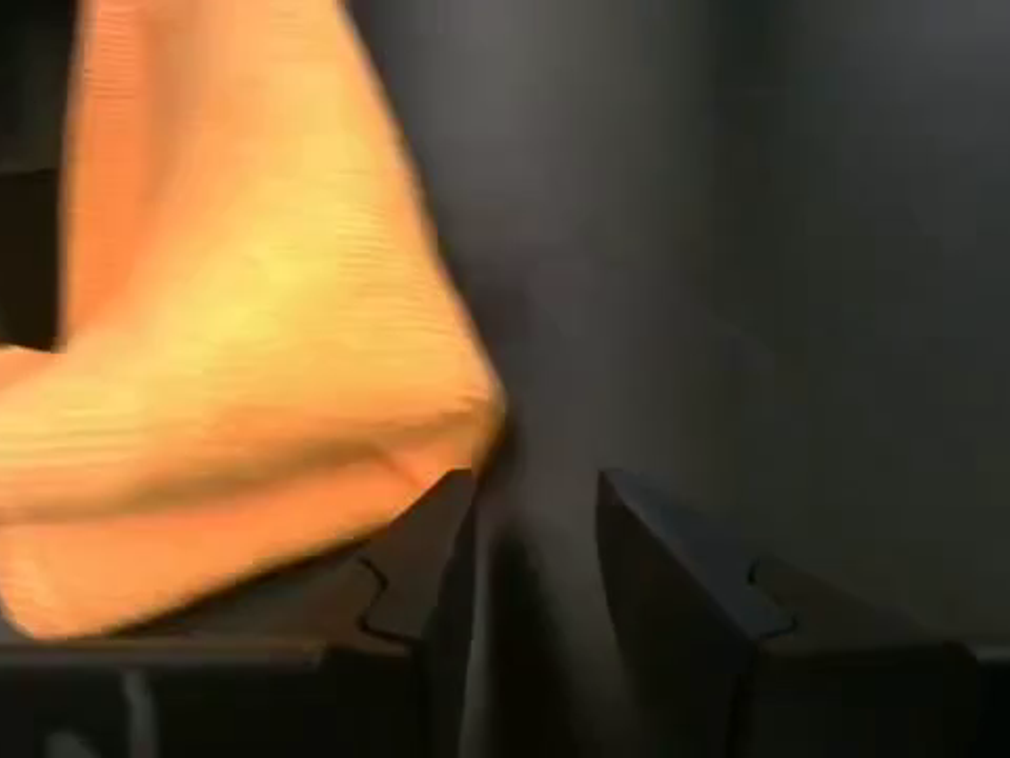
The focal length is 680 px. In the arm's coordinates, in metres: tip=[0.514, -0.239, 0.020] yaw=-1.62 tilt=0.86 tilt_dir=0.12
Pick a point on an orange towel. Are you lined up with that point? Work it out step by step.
Orange towel: at (264, 392)
Spot straight below the gripper: (548, 528)
Offset right in the picture ≈ -0.042 m
Offset up in the picture ≈ 0.015 m
Picture right, in the arm's axes = (cos(yaw), sin(yaw)) = (cos(-1.62), sin(-1.62)) = (-0.049, -0.999)
Picture up, in the arm's axes = (-sin(yaw), cos(yaw)) = (0.999, -0.049)
Move = offset right × picture right + offset up × picture up = -0.042 × (-0.049, -0.999) + 0.015 × (0.999, -0.049) = (0.017, 0.041) m
New position = tip + move = (0.514, -0.239) + (0.017, 0.041) = (0.531, -0.198) m
Distance to move = √(0.017² + 0.041²) = 0.044 m
Lined up (within 0.02 m)? 0.044 ≥ 0.02, so no
